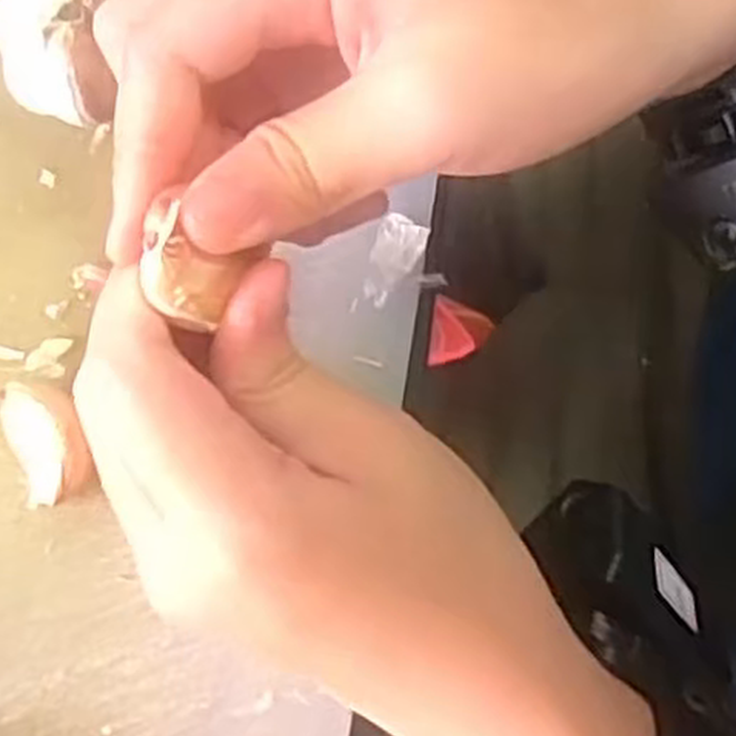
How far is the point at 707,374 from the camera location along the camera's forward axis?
1.340 feet

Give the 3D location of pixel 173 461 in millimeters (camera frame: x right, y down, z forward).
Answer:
(-35, 16, 182)

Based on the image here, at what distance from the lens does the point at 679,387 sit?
0.426m

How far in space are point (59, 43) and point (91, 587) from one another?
13.3 centimetres

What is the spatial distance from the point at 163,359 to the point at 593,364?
0.292 meters

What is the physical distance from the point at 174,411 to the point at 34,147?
119mm

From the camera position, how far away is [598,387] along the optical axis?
0.445 metres

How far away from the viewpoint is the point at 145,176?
0.184m

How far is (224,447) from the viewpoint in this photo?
18.6 cm

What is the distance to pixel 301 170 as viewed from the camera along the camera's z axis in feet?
0.605

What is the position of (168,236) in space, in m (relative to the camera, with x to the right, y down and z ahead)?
(-0.037, -0.025, 0.180)

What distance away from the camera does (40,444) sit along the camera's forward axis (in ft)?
0.817

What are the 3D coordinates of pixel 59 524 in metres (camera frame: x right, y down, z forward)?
(-0.078, 0.038, 0.256)

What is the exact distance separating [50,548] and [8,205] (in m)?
0.090

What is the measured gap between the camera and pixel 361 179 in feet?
0.614

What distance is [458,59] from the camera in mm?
174
